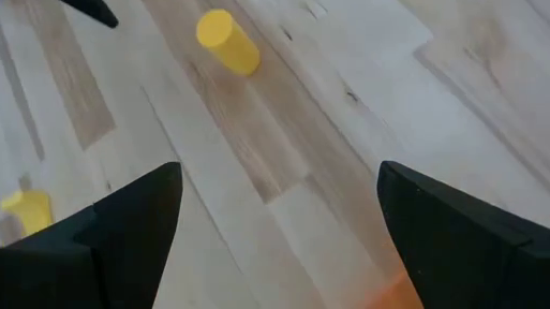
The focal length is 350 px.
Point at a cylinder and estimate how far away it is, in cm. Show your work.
Location: (227, 41)
Edges: (214, 57), (242, 29)
Size in pixels = √((242 - 214)² + (57 - 29)²) = 40 px
True size ≈ 2.9 cm
Depth = focal length · true size / size in pixels = 350 · 2.9 / 40 = 25.4 cm
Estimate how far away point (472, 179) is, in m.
0.23
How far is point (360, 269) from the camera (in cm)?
23.6
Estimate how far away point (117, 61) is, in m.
0.36
